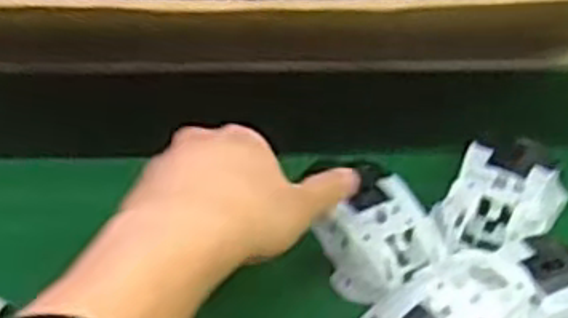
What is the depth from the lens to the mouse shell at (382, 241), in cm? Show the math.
Opposite edges: (317, 162), (400, 285)
Real span across the line of sight: about 8.6 cm
Apparent span = sqrt((400 - 317)^2 + (285 - 162)^2) = 148 px
Focal length: about 930 px
Depth = focal length * real span / apparent span = 930 * 8.6 / 148 = 54.0 cm
